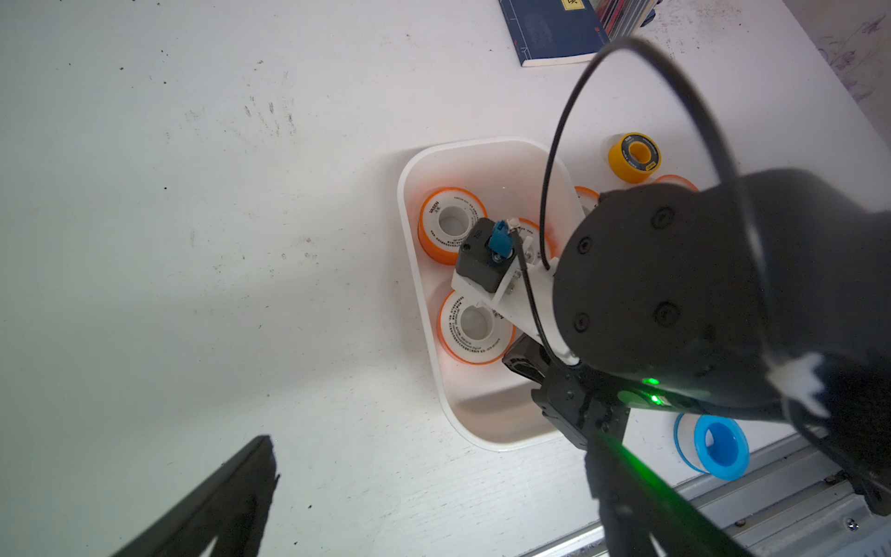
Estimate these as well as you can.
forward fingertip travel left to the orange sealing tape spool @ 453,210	24.8 centimetres
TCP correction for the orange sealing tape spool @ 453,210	right: 1.2 centimetres and up: 0.0 centimetres
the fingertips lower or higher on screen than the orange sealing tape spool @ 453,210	lower
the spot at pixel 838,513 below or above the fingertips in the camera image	below
